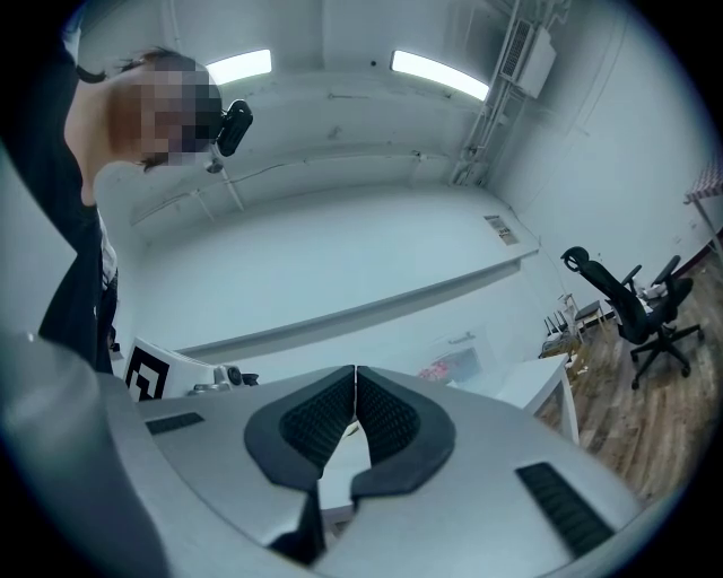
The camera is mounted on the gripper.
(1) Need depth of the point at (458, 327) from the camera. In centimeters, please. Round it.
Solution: 143 centimeters.
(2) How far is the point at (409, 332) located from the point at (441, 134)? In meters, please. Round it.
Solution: 2.73 meters.
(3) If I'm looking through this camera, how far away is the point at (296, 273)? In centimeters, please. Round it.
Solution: 144 centimeters.
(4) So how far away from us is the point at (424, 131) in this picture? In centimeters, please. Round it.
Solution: 181 centimeters.
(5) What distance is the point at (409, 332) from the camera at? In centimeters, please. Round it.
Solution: 139 centimeters.
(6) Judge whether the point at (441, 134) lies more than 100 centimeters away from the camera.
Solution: Yes.
